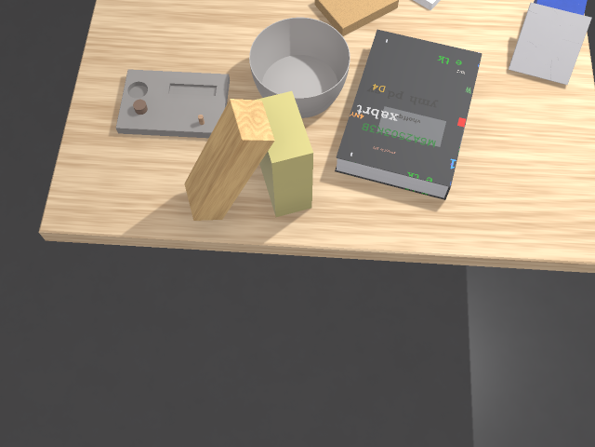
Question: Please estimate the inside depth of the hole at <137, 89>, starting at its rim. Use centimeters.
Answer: 0.9 cm

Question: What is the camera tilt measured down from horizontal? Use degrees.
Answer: 65 degrees

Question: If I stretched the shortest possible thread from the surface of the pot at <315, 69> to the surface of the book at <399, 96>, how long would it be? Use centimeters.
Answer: 1.9 cm

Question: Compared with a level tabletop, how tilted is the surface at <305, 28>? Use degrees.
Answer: 84 degrees

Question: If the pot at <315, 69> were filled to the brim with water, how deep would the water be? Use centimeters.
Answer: 6.1 cm

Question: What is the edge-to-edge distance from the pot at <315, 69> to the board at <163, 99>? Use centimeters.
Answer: 3.9 cm

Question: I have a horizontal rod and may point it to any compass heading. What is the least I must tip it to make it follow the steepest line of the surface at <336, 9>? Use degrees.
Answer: 1 degree

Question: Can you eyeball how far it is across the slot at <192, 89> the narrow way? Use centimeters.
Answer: 1.7 cm

